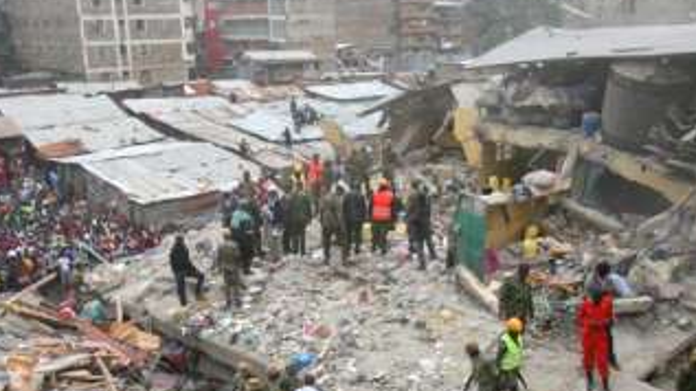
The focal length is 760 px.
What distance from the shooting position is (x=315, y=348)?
1042 cm

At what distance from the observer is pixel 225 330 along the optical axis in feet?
37.0

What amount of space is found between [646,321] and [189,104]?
850 inches

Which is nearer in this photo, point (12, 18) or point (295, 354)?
point (295, 354)

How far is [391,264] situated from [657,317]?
4.41 meters

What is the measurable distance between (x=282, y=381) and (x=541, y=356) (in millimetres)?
3414

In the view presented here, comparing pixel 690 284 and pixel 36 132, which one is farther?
pixel 36 132

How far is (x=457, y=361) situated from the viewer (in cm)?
957

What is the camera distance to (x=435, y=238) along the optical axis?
1443cm

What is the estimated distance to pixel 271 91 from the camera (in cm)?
3276

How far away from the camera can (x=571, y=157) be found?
14278 millimetres

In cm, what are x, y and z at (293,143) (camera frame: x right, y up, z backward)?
(-175, 165, -2538)

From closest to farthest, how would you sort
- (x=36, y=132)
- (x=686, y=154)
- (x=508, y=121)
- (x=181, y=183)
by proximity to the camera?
1. (x=686, y=154)
2. (x=508, y=121)
3. (x=181, y=183)
4. (x=36, y=132)

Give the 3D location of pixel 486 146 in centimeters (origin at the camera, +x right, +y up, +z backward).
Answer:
(305, 106, -1676)

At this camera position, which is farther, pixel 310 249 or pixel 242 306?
pixel 310 249

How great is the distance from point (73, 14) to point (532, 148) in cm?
3219

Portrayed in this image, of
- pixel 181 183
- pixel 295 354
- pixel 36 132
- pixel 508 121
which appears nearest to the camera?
pixel 295 354

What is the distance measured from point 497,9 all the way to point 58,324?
98.3ft

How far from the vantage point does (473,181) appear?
17533 mm

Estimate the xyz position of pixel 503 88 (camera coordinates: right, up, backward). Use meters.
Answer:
(3.50, 2.35, -17.14)

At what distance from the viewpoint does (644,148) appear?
13.5m

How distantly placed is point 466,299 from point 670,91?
5508 mm

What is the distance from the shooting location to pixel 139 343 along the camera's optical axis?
11.4 metres
